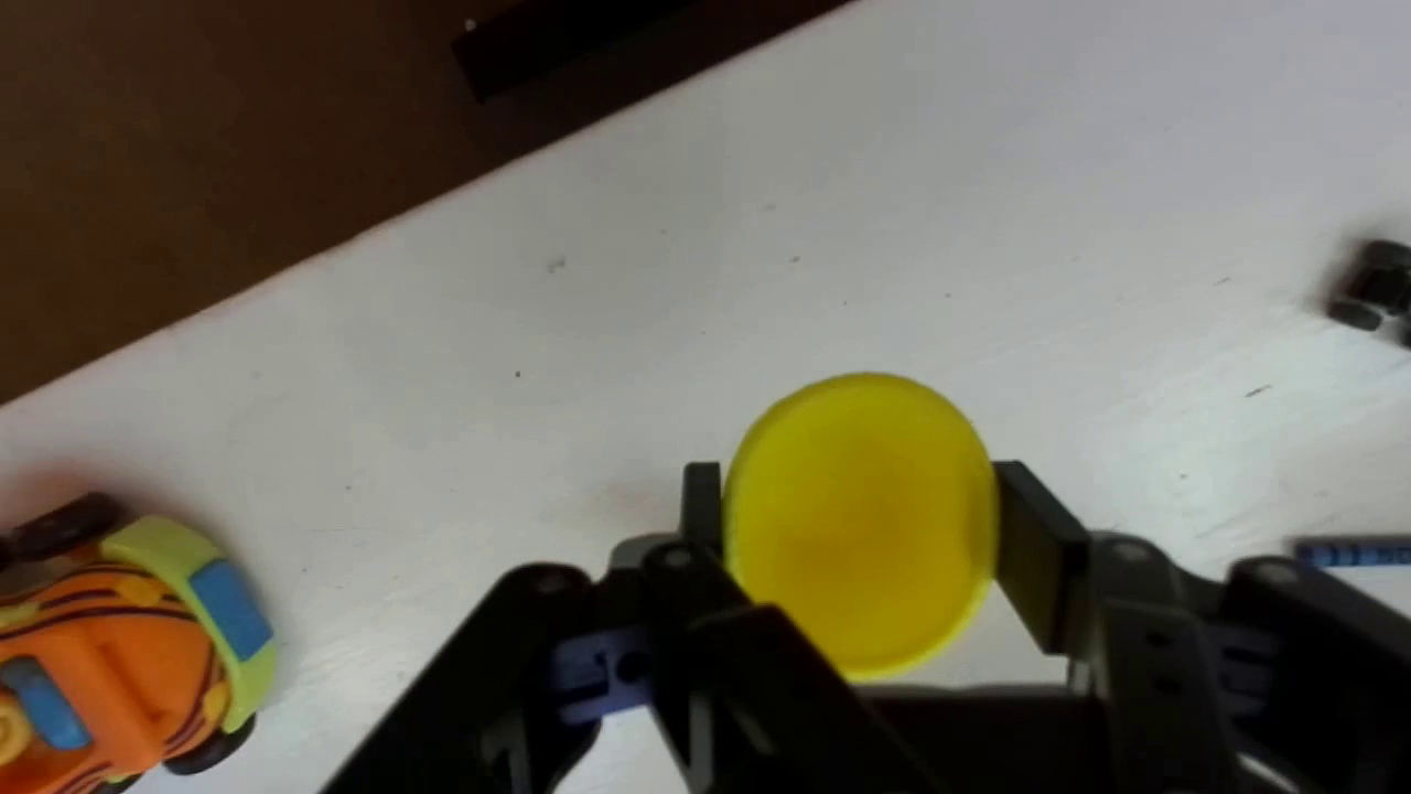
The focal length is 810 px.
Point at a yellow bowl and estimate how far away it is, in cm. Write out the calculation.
Location: (861, 517)
Edges: (756, 422), (979, 608)
Size in the image = √((979 - 756)² + (608 - 422)²) = 290 px
Actual size ≈ 5.7 cm
Distance from the camera = focal length · actual size / size in the image = 810 · 5.7 / 290 = 15.9 cm
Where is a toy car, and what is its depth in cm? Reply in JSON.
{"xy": [121, 661], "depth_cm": 22.8}
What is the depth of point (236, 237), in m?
1.16
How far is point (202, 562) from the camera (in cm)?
25.5
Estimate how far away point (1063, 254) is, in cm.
23.7
